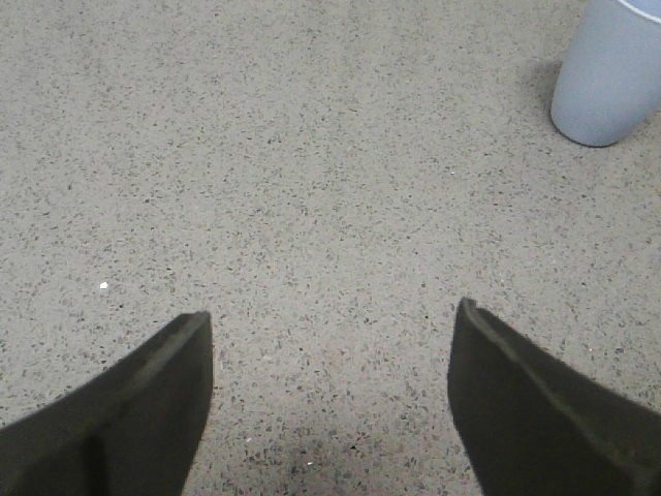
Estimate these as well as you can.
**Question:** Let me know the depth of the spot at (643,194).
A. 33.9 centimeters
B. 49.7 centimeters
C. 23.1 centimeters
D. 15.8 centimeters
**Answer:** A

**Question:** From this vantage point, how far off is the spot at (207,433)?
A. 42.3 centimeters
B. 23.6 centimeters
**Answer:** B

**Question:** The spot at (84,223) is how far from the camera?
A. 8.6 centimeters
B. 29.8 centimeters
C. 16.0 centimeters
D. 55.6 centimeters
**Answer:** B

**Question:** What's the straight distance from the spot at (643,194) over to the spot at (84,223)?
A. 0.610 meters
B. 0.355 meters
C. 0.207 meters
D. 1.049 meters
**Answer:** B

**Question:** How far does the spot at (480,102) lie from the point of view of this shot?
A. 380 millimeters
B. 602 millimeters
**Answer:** A

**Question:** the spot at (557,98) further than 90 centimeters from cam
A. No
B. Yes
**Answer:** A

